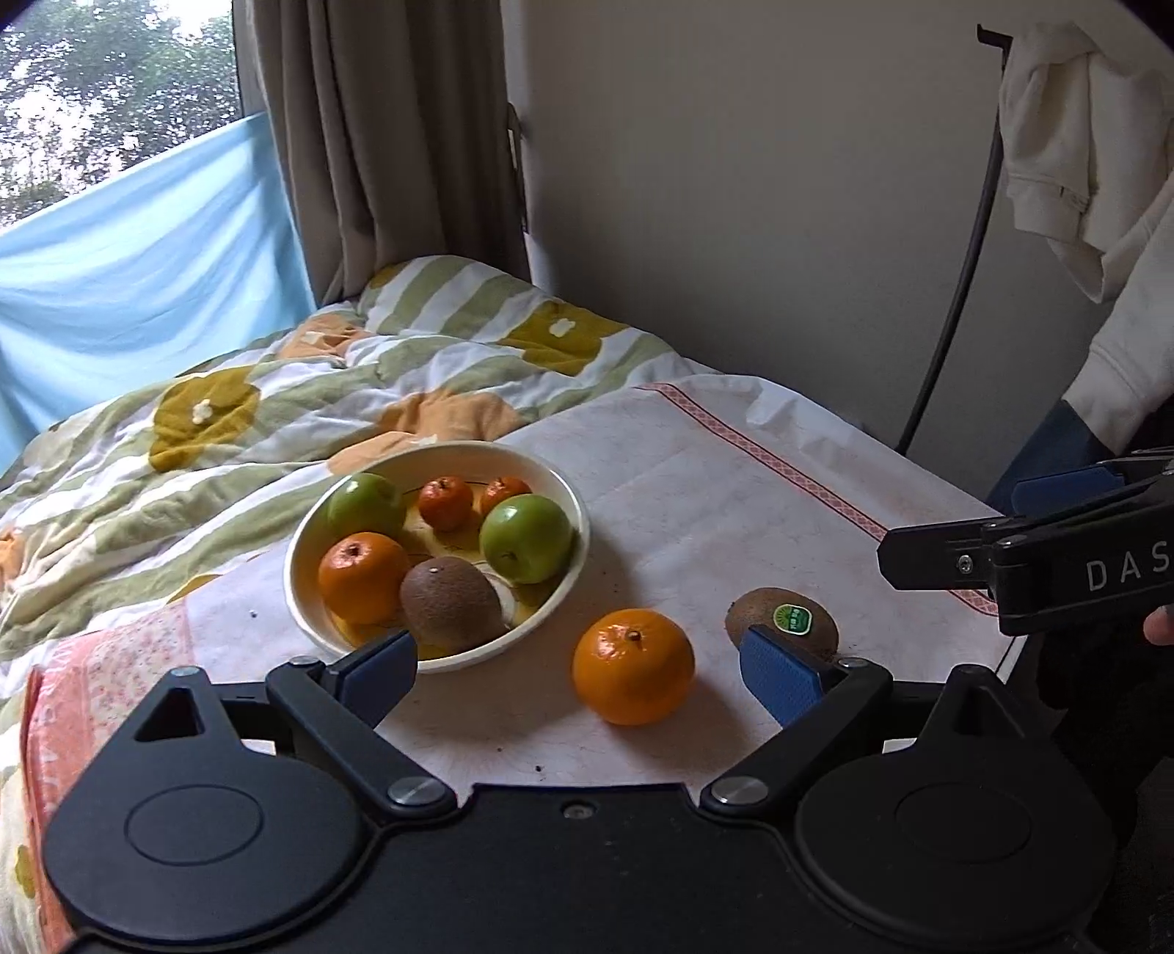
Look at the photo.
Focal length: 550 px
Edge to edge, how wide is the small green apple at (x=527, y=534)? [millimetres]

53

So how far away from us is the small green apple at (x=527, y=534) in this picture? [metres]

0.314

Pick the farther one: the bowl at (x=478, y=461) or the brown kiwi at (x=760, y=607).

bowl

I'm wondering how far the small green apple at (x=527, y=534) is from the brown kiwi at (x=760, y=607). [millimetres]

138

